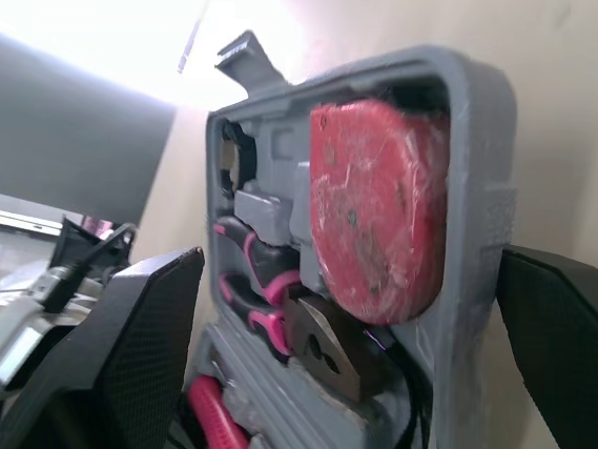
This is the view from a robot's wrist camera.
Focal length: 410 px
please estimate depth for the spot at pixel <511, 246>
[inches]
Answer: I'd say 4 inches.
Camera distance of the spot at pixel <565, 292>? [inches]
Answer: The spot at pixel <565, 292> sits about 3 inches away.
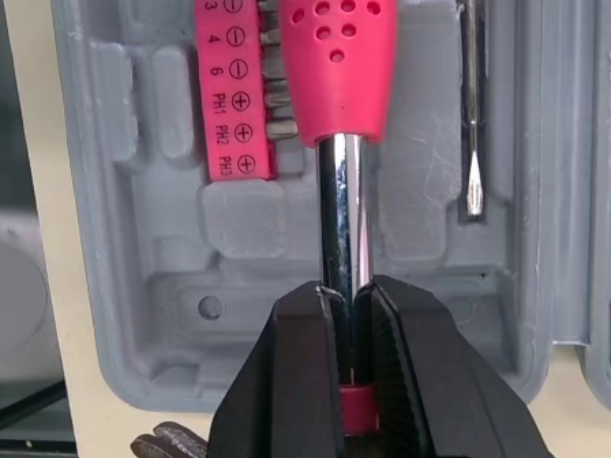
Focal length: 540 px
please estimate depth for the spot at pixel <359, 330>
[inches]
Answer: I'd say 4 inches.
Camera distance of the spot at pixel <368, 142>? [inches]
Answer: The spot at pixel <368, 142> sits about 4 inches away.
